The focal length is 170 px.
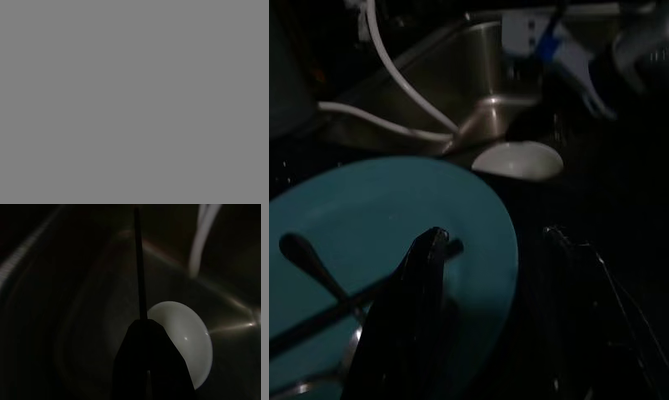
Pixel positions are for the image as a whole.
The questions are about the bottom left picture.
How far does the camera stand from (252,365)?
33.1cm

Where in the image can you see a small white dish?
[183,339]

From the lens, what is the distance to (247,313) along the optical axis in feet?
1.203

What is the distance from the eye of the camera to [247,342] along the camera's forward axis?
353 mm

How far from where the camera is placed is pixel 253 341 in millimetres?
354

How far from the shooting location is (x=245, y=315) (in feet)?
1.204

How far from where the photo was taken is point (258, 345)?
13.79 inches

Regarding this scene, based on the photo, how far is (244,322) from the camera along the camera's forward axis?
366 mm

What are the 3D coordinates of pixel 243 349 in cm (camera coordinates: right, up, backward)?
(24.2, -10.8, -34.5)

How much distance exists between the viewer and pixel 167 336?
87 millimetres
